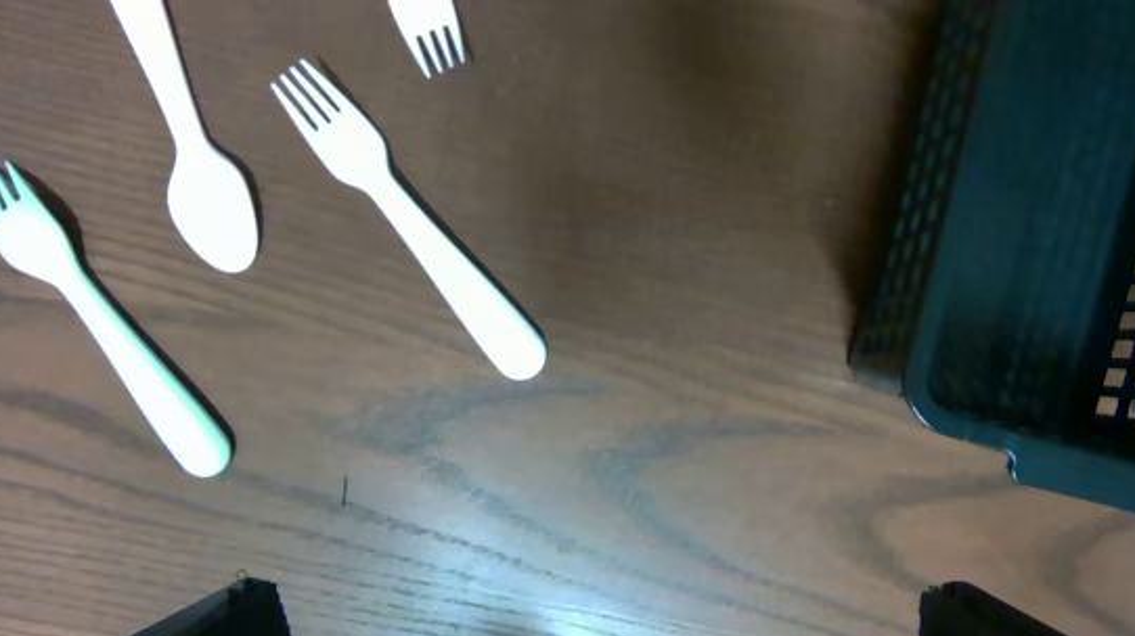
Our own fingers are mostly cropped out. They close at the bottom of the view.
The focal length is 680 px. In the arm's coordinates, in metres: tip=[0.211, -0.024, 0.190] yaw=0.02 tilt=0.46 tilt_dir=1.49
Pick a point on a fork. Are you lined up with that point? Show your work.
Fork: pixel (24, 229)
Going straight down, the gripper lands at: (568, 454)
Offset right in the image ≈ -0.228 m
Offset up in the image ≈ 0.093 m
Image right, in the arm's axes = (cos(yaw), sin(yaw)) = (cos(0.02), sin(0.02)) = (1.000, 0.020)
Image up, in the arm's axes = (-sin(yaw), cos(yaw)) = (-0.020, 1.000)
Move = offset right · image right + offset up · image up = -0.228 · (1.000, 0.020) + 0.093 · (-0.020, 1.000) = (-0.230, 0.088) m
Goal = tip + move = (0.211, -0.024) + (-0.230, 0.088) = (-0.019, 0.064) m
Distance to move = √((-0.230)² + 0.088²) = 0.246 m
Lined up (within 0.02 m)? 0.246 ≥ 0.02, so no
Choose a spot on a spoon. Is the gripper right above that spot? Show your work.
Spoon: pixel (214, 216)
Going straight down, the gripper lands at: (568, 454)
Offset right in the image ≈ -0.152 m
Offset up in the image ≈ 0.100 m
Image right, in the arm's axes = (cos(yaw), sin(yaw)) = (cos(0.02), sin(0.02)) = (1.000, 0.020)
Image up, in the arm's axes = (-sin(yaw), cos(yaw)) = (-0.020, 1.000)
Move = offset right · image right + offset up · image up = -0.152 · (1.000, 0.020) + 0.100 · (-0.020, 1.000) = (-0.154, 0.097) m
Goal = tip + move = (0.211, -0.024) + (-0.154, 0.097) = (0.057, 0.073) m
Distance to move = √((-0.154)² + 0.097²) = 0.182 m
Lined up (within 0.02 m)? 0.182 ≥ 0.02, so no
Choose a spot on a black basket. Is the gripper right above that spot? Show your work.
Black basket: pixel (1060, 321)
Going straight down, the gripper lands at: (568, 454)
Offset right in the image ≈ 0.216 m
Offset up in the image ≈ 0.062 m
Image right, in the arm's axes = (cos(yaw), sin(yaw)) = (cos(0.02), sin(0.02)) = (1.000, 0.020)
Image up, in the arm's axes = (-sin(yaw), cos(yaw)) = (-0.020, 1.000)
Move = offset right · image right + offset up · image up = 0.216 · (1.000, 0.020) + 0.062 · (-0.020, 1.000) = (0.215, 0.066) m
Goal = tip + move = (0.211, -0.024) + (0.215, 0.066) = (0.426, 0.042) m
Distance to move = √(0.215² + 0.066²) = 0.225 m
Lined up (within 0.02 m)? 0.225 ≥ 0.02, so no
